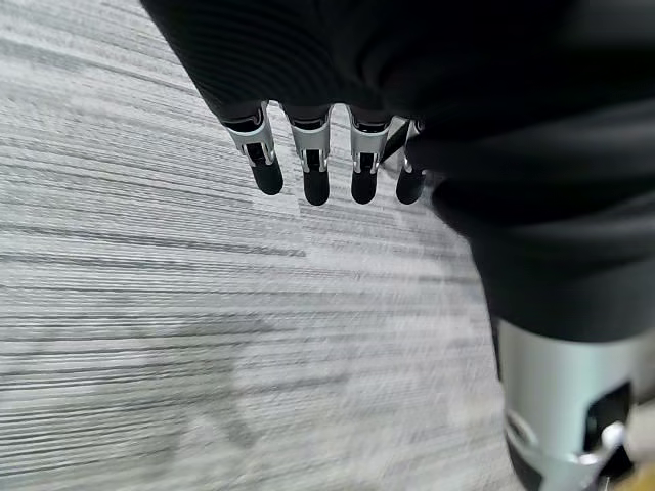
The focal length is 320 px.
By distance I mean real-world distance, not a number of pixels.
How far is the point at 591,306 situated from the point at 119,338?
38.5 centimetres

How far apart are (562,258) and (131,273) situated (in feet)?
1.337

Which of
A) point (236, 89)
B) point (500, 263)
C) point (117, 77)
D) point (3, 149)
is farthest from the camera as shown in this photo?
point (117, 77)

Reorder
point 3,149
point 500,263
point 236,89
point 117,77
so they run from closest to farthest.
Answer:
point 500,263, point 236,89, point 3,149, point 117,77

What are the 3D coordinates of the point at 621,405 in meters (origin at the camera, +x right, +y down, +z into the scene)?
(0.056, 0.028, 0.062)

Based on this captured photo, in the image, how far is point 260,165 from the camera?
0.522 feet

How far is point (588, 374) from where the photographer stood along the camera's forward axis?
61mm

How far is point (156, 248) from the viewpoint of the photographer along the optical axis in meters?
0.387

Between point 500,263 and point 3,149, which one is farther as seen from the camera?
point 3,149

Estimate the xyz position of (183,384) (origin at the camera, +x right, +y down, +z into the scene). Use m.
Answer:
(-0.157, 0.125, 0.335)

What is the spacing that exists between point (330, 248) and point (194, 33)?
0.443 meters

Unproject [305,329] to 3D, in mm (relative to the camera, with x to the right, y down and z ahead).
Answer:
(-39, 88, 425)

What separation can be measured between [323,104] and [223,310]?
13.46 inches

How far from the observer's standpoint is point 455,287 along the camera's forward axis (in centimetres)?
60.0

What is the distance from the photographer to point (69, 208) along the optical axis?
1.193 feet

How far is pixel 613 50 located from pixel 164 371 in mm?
386

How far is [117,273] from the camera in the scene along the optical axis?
35.5 centimetres

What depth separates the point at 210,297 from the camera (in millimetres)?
389

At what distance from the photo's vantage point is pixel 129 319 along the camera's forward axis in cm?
34.0

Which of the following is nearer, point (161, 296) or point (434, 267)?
point (161, 296)

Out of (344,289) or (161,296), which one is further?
(344,289)

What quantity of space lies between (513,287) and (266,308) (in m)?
0.377

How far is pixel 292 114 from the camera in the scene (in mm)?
132
